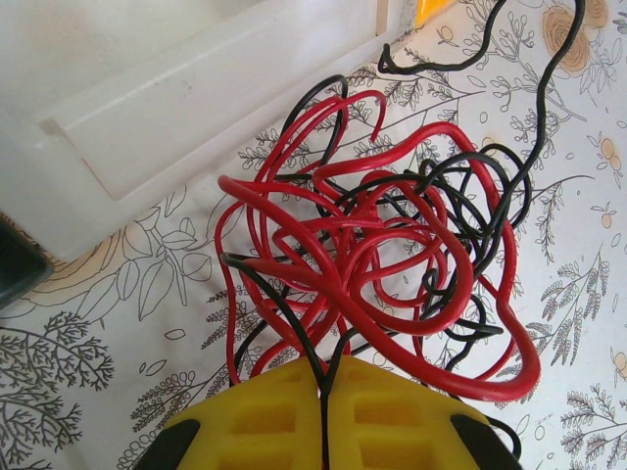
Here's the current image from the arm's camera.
I want the one farther from the camera, pixel (146, 297) or pixel (247, 50). It would be pixel (146, 297).
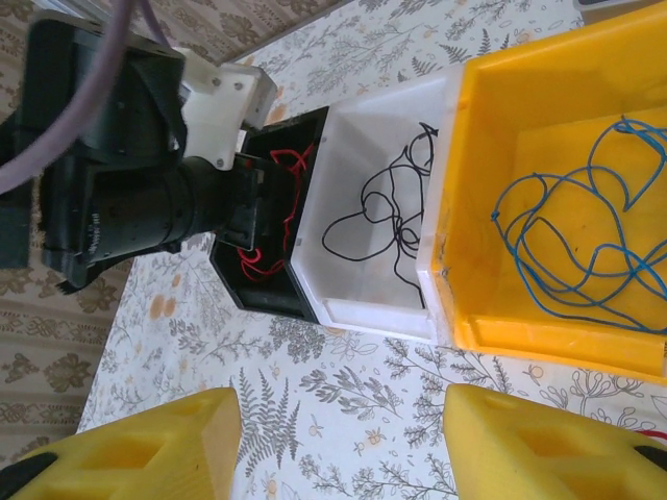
I want the one farther from the camera, pixel (8, 181) or pixel (177, 148). It would be pixel (177, 148).
